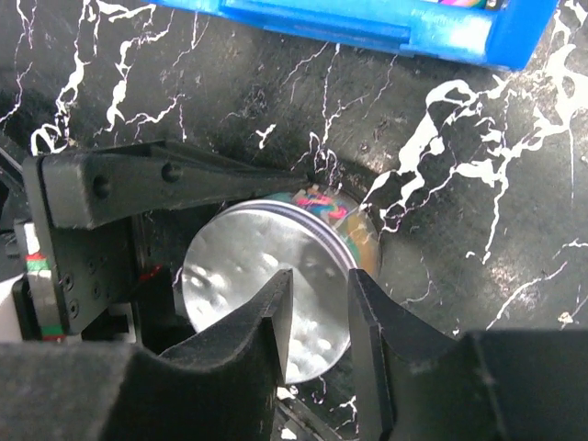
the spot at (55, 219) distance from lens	0.130 meters
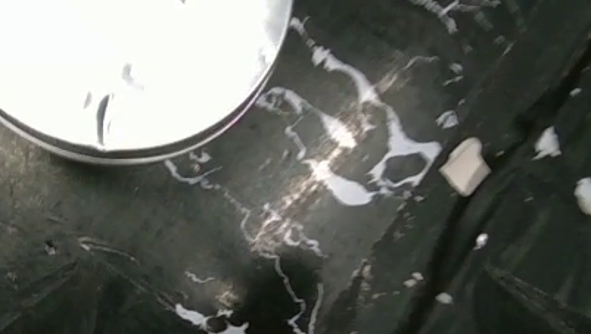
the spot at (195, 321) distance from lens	0.207 meters
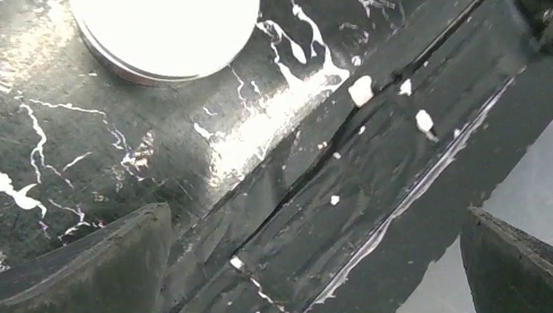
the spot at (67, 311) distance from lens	0.094 meters
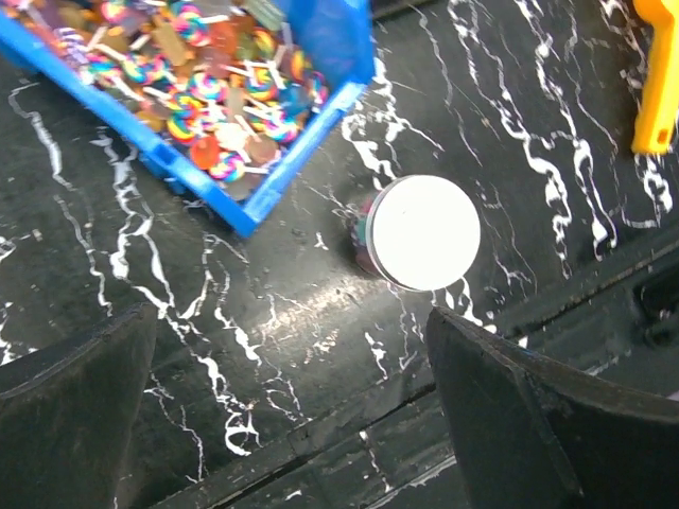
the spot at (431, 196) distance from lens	0.335 meters
